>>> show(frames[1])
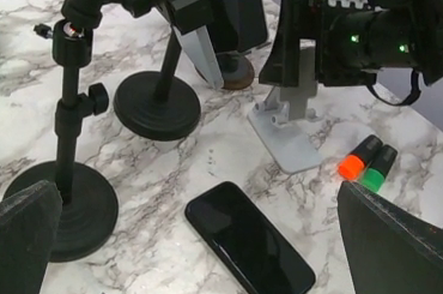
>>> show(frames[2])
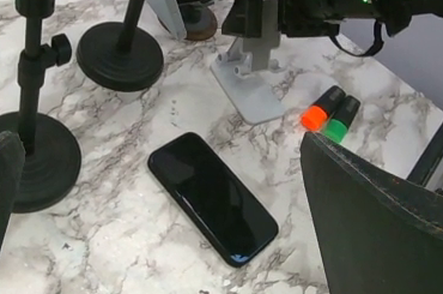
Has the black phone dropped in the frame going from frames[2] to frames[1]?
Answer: yes
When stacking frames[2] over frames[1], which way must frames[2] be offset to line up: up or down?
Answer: down
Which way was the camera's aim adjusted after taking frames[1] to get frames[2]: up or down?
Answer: down
